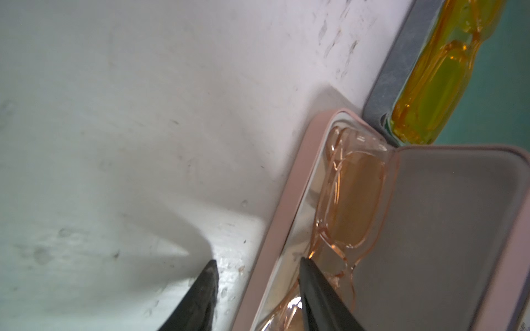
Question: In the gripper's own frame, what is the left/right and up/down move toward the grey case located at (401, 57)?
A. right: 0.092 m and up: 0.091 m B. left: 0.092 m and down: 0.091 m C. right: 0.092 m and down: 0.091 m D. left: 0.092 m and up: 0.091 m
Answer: A

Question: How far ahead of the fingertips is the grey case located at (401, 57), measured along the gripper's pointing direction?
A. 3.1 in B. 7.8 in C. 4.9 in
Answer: A

